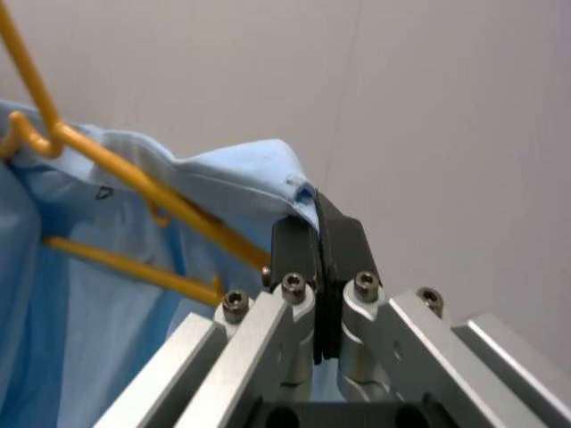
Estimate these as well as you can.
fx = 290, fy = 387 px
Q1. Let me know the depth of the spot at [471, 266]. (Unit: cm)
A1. 49.9 cm

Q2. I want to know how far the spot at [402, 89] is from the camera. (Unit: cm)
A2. 54.3 cm

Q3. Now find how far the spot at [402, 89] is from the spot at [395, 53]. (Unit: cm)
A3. 5.3 cm

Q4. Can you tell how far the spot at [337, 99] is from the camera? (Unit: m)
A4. 0.615 m

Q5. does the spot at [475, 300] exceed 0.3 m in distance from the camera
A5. yes

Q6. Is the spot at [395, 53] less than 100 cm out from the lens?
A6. yes

